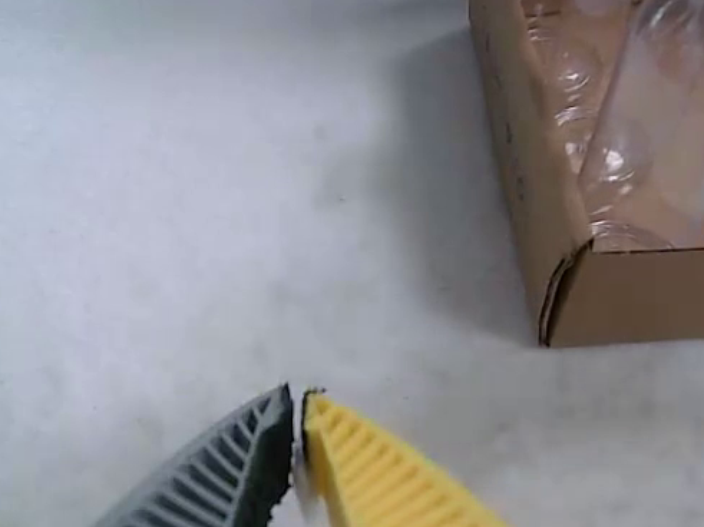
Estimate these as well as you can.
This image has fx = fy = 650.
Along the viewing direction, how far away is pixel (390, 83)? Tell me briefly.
Looking through the camera, pixel (390, 83) is about 27.5 cm away.
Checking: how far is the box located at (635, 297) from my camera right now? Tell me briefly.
The box located at (635, 297) has a depth from the camera of 18.0 cm.
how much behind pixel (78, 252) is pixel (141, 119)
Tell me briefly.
In this image, pixel (141, 119) is behind pixel (78, 252) by roughly 3.9 cm.
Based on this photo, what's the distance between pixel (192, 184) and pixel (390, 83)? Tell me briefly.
The distance separating pixel (192, 184) and pixel (390, 83) is roughly 9.3 cm.
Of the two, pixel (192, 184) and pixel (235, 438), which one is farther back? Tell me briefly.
Of pixel (192, 184) and pixel (235, 438), the one with the larger depth is pixel (192, 184).
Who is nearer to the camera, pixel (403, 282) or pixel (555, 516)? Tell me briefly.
The nearer to the camera, of pixel (403, 282) and pixel (555, 516), is pixel (555, 516).
